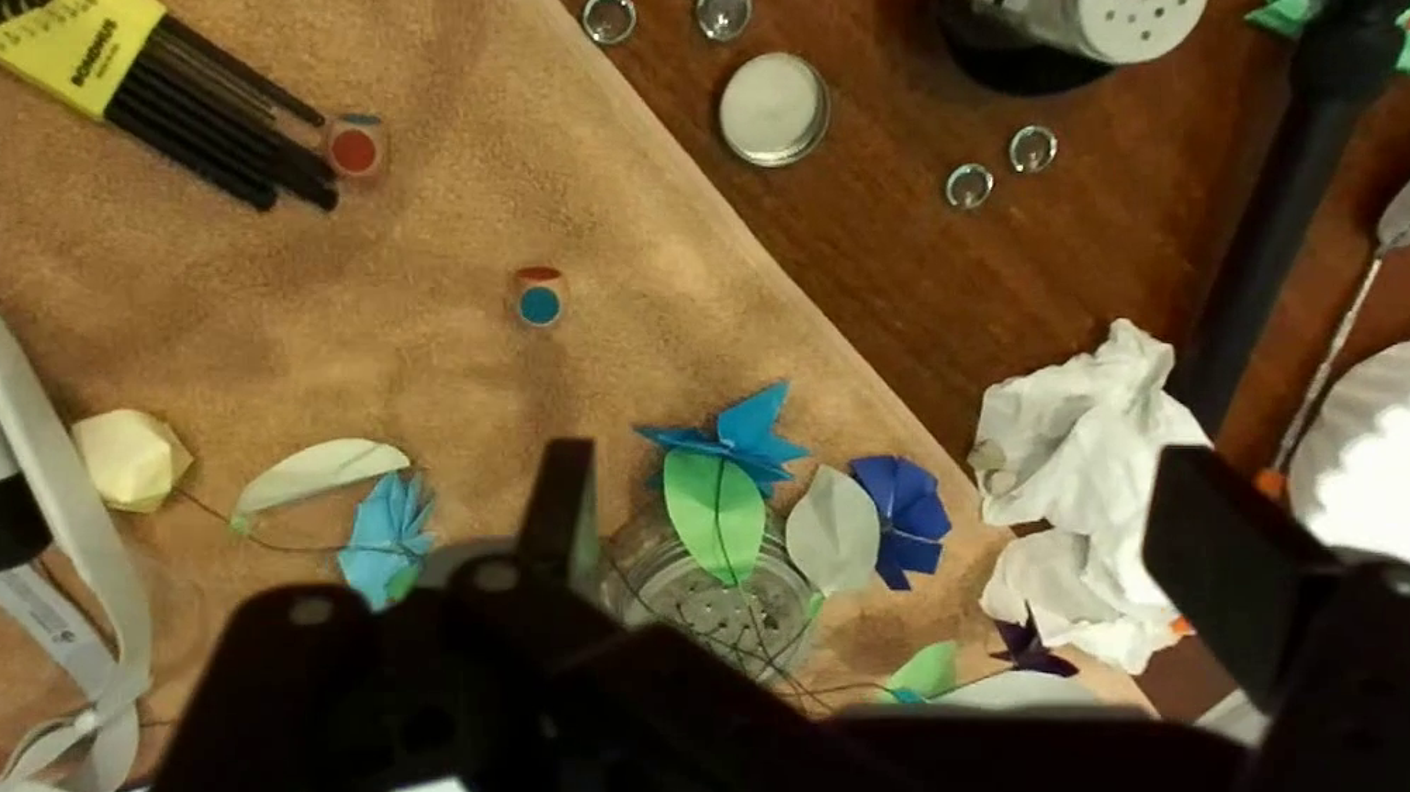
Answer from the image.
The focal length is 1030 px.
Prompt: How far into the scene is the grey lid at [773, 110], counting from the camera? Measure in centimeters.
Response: 41.2

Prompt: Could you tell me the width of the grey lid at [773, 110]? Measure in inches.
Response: 1.8

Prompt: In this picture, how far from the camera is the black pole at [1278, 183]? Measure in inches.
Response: 16.7

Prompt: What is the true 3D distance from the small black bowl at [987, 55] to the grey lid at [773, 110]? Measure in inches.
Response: 3.3

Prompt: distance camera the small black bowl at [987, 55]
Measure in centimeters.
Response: 38.3

